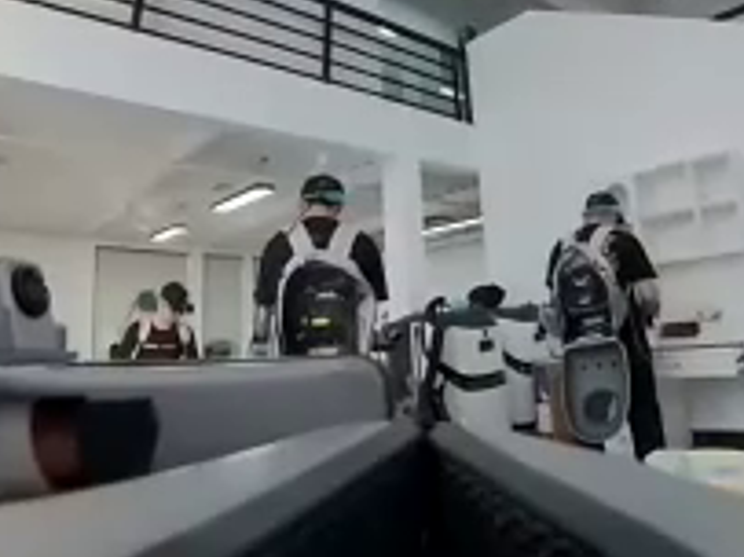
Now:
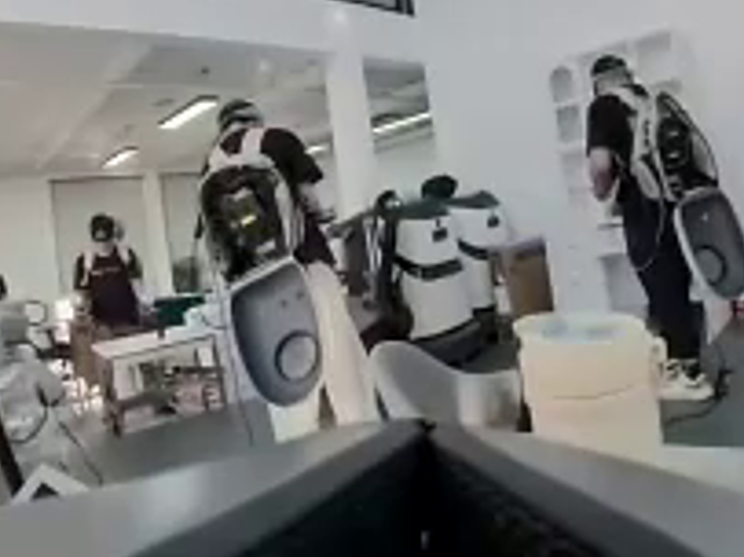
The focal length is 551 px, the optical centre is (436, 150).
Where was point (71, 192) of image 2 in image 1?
[115, 259]
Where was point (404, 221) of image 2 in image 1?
[452, 328]
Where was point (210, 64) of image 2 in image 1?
[271, 153]
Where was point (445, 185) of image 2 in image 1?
[493, 294]
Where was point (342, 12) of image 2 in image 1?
[404, 115]
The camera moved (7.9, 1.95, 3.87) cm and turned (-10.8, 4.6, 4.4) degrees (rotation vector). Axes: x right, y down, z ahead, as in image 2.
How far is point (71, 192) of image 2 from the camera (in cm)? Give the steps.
Same point in image 1: (115, 259)
Lens distortion: too large to triangulate
Depth by eye ≈ 633.1 cm
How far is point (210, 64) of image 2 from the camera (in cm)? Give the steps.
Same point in image 1: (271, 153)
Lens distortion: too large to triangulate
Depth by eye ≈ 411.9 cm
